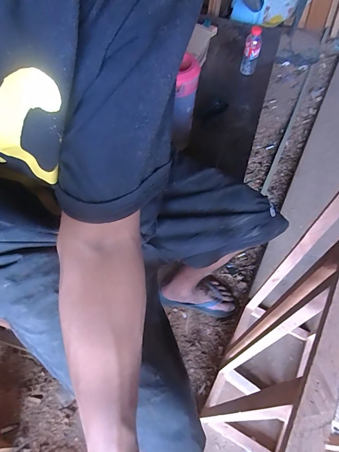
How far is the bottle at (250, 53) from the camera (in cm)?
102.7
